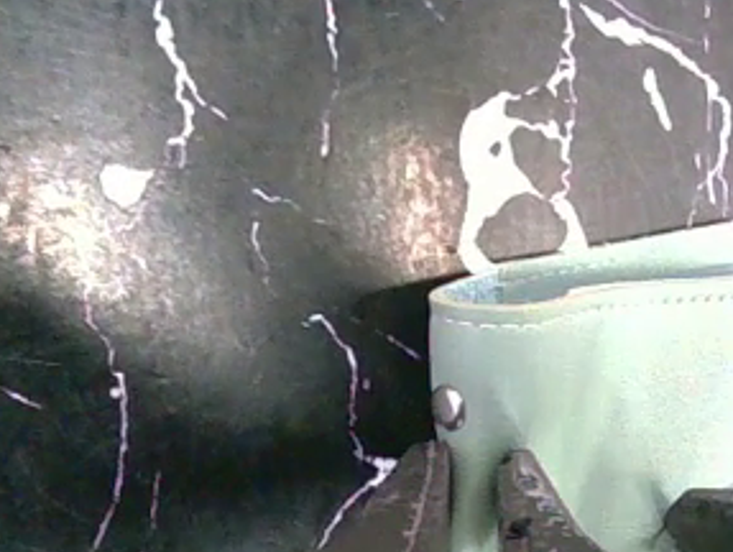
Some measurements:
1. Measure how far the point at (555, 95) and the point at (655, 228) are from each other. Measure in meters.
The direct distance between the point at (555, 95) and the point at (655, 228) works out to 0.03 m.
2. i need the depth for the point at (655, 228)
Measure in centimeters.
The range from the camera to the point at (655, 228) is 17 cm.
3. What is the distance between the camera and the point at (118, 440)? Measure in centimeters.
The z-distance from the camera to the point at (118, 440) is 13 cm.
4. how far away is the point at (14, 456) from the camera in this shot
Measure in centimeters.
Relative to the camera, the point at (14, 456) sits at a depth of 13 cm.
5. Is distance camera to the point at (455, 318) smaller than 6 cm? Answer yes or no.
no
